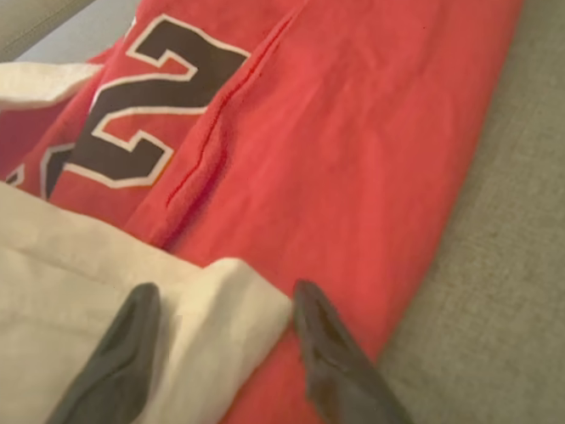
From the look of it, the garment at (x=359, y=105) is 14.3 cm from the camera.
The direct distance between the garment at (x=359, y=105) and the spot at pixel (x=217, y=303) works out to 8.2 cm.
The range from the camera to the spot at pixel (x=393, y=383) is 10.0 cm.
